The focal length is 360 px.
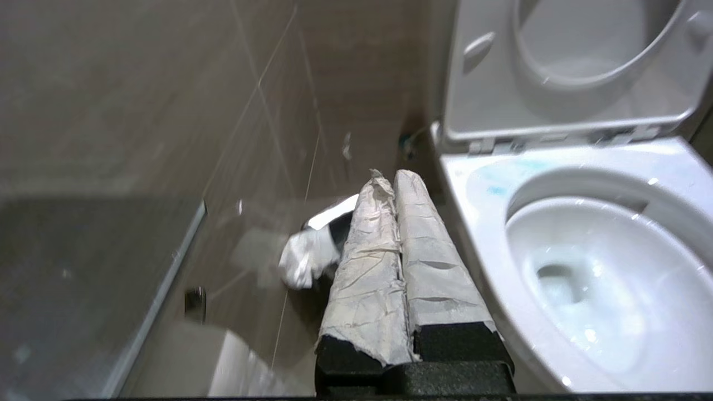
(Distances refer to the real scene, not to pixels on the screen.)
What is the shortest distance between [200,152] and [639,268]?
67.7 centimetres

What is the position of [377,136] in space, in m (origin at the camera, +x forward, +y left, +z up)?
(1.046, -0.051, 0.195)

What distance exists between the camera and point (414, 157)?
1053 millimetres

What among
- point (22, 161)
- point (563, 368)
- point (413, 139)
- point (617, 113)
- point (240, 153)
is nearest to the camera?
point (22, 161)

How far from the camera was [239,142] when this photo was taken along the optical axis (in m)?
0.477

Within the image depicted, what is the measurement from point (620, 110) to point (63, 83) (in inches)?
27.83

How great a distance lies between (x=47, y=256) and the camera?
0.202 metres

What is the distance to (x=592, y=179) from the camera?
60.2 cm

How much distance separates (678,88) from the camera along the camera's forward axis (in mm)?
560

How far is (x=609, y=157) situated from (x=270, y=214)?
566 millimetres

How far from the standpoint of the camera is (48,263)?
7.97 inches

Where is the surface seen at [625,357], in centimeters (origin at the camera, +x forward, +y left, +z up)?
(51.8, -38.1, -22.1)

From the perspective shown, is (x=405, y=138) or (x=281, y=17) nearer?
(x=281, y=17)

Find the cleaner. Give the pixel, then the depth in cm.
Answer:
(495, 180), 59.1 cm

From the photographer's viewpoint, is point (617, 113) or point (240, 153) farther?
point (617, 113)

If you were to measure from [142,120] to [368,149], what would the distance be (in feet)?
2.700

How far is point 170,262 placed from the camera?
319mm

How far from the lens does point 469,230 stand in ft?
1.728
